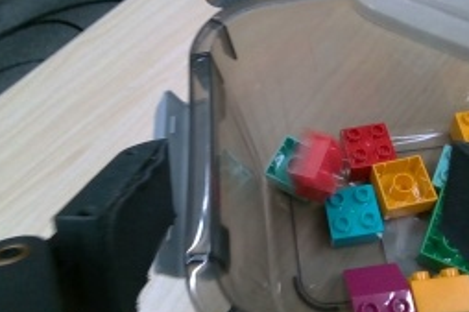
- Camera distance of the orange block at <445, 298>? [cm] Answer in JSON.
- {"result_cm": 20.8}
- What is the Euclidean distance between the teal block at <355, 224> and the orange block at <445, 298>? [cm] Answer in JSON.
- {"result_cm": 6.4}
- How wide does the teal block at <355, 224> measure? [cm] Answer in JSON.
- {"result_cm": 3.1}
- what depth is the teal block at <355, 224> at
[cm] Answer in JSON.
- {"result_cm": 24.7}
